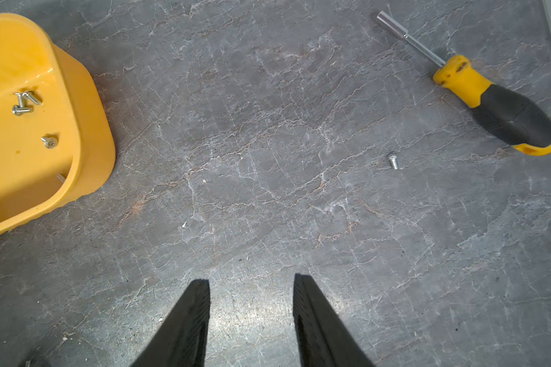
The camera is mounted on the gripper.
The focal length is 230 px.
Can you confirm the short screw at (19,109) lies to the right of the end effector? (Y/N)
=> N
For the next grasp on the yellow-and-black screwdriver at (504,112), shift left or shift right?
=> I'm going with right.
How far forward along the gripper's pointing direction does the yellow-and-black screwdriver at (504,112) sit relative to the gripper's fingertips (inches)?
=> 5.3 in forward.
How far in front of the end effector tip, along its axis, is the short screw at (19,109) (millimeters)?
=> 189 mm from the fingertips.
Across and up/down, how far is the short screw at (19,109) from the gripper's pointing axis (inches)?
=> The alignment correction needed for the short screw at (19,109) in the tool frame is 10.1 in left and 0.9 in up.
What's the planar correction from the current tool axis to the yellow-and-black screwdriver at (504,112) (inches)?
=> It's 8.4 in right and 1.4 in up in the gripper's frame.
